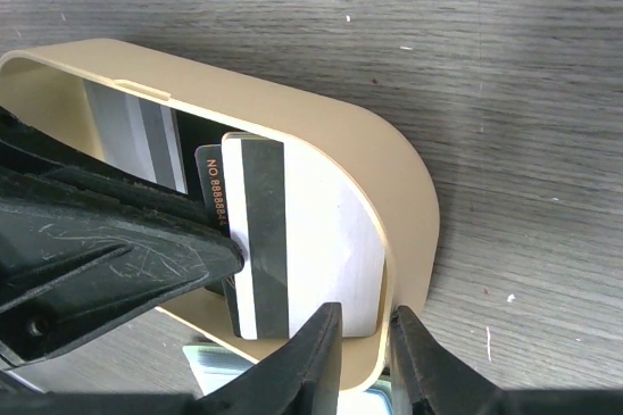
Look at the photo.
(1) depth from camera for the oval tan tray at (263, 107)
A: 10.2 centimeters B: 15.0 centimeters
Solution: B: 15.0 centimeters
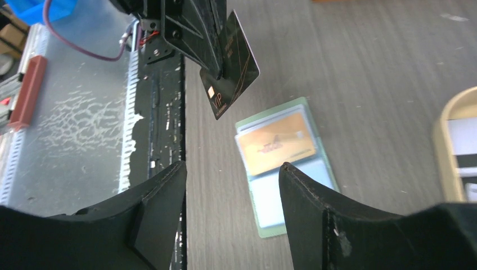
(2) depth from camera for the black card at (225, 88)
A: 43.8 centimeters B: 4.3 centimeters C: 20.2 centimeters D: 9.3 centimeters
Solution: C: 20.2 centimeters
